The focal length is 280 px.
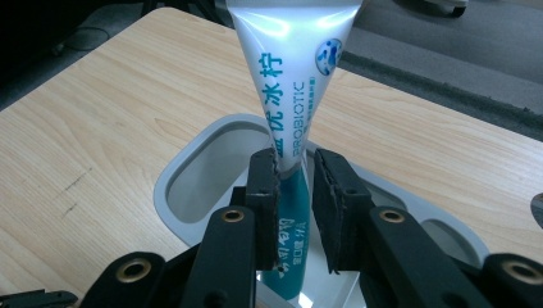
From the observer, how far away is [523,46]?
1316mm

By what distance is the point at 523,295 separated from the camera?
50mm

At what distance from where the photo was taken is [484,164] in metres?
0.274

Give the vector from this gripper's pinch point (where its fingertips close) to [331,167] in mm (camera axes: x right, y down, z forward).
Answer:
(11, -4, -21)

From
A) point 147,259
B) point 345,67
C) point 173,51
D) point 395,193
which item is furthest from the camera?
point 345,67

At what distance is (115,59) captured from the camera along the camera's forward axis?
36.1cm

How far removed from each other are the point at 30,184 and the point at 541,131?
148.9 cm

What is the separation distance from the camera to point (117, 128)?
11.72 inches

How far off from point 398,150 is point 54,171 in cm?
34.4

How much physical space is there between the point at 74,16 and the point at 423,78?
1588mm

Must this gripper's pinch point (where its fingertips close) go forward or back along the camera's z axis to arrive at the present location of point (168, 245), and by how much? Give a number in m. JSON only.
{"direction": "forward", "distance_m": 0.117}

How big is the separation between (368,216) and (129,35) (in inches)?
17.03

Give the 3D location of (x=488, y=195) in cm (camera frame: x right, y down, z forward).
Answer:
(20.2, 3.8, 25.5)

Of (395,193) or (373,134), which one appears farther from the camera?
(373,134)

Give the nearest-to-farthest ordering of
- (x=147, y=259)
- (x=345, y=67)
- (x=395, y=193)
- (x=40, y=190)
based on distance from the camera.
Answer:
(x=147, y=259) < (x=395, y=193) < (x=40, y=190) < (x=345, y=67)

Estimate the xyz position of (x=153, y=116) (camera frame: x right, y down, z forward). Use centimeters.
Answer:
(-13.0, -4.3, 30.7)

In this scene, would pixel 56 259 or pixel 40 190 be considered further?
pixel 40 190

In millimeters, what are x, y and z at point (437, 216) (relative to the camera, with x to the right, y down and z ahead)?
(76, 28, 125)

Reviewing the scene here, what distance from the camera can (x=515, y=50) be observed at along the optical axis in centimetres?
130.4

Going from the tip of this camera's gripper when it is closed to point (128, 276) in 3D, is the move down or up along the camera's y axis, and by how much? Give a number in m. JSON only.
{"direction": "down", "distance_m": 0.017}

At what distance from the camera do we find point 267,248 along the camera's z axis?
8.0 cm

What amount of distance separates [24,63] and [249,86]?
139.0 centimetres

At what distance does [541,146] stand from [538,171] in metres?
0.034

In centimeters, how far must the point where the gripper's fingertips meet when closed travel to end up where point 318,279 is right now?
13.7

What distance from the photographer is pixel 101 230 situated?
237 millimetres

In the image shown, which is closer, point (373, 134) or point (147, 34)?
point (373, 134)

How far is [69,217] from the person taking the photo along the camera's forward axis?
0.244m
